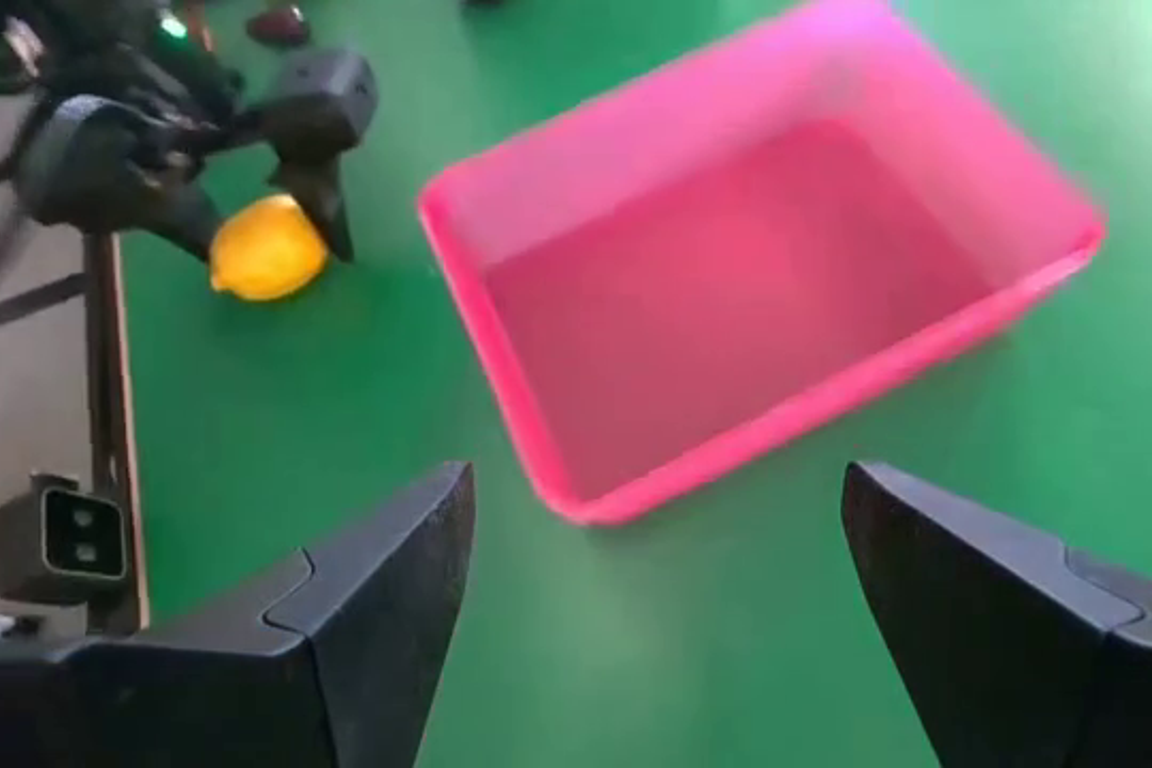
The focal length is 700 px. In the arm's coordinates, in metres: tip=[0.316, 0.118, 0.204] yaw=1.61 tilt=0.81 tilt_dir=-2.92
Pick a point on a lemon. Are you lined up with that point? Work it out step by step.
Lemon: at (269, 254)
Where the gripper would land if lowered straight down: (733, 631)
Gap right in the image ≈ -0.236 m
Gap up in the image ≈ 0.194 m
Image right, in the arm's axes = (cos(yaw), sin(yaw)) = (cos(1.61), sin(1.61)) = (-0.039, 0.999)
Image up, in the arm's axes = (-sin(yaw), cos(yaw)) = (-0.999, -0.039)
Move = gap right × image right + gap up × image up = -0.236 × (-0.039, 0.999) + 0.194 × (-0.999, -0.039) = (-0.185, -0.243) m
Goal = tip + move = (0.316, 0.118) + (-0.185, -0.243) = (0.131, -0.125) m
Distance to move = √((-0.185)² + (-0.243)²) = 0.305 m
Lined up (within 0.02 m)? 0.305 ≥ 0.02, so no
